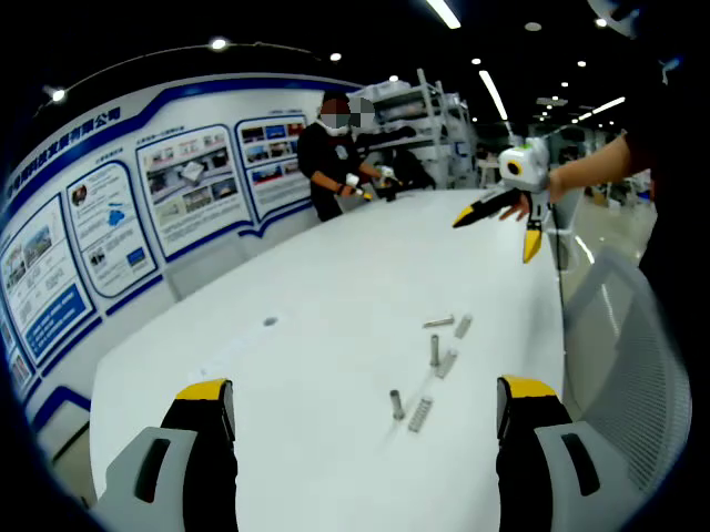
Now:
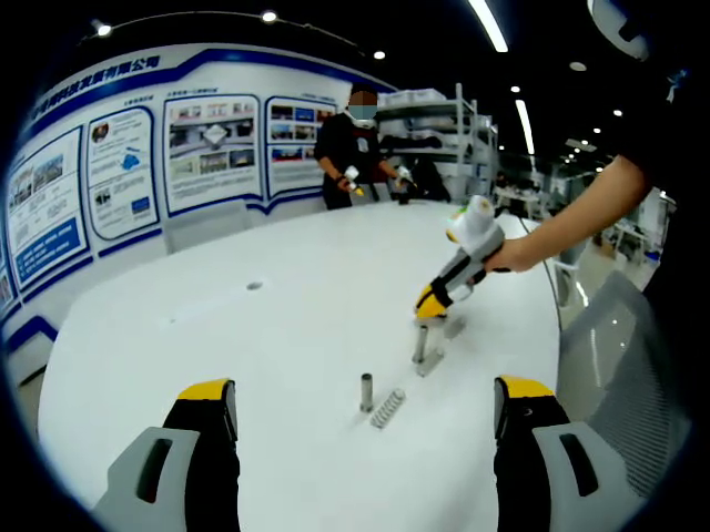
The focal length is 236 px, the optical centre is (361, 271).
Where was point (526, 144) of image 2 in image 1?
[498, 111]
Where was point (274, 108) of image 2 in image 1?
[244, 132]
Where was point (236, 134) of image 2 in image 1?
[213, 166]
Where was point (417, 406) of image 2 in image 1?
[443, 408]
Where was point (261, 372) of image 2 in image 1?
[300, 405]
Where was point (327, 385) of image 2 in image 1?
[361, 403]
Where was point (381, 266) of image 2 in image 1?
[384, 276]
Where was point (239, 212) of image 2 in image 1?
[233, 242]
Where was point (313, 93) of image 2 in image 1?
[279, 109]
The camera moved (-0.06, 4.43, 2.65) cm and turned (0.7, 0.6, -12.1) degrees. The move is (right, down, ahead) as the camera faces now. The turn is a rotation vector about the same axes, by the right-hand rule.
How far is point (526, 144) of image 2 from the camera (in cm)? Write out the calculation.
In image 1: (498, 111)
Lens distortion: too large to triangulate
Depth ≈ 380.3 cm
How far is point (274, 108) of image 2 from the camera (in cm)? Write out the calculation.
In image 1: (244, 132)
Lens distortion: too large to triangulate
Depth ≈ 183.2 cm
